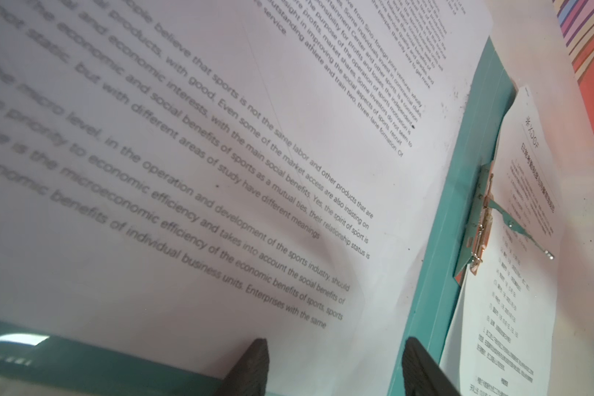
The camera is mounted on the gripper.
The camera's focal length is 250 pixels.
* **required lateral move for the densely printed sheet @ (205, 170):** Left
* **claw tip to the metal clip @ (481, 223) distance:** 15.8 centimetres
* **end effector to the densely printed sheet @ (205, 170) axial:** 2.4 centimetres
